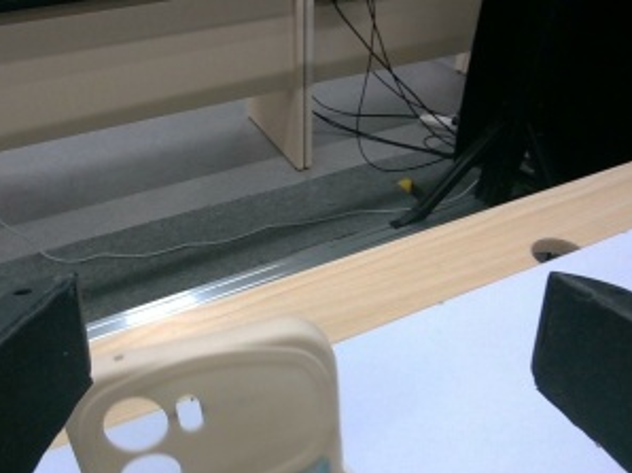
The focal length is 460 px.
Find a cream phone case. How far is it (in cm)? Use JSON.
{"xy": [217, 418], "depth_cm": 13.9}
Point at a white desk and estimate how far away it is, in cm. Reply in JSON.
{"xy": [503, 423], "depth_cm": 28.7}
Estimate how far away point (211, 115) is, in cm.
224.3
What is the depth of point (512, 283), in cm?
37.5
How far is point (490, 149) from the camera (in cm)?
140.7
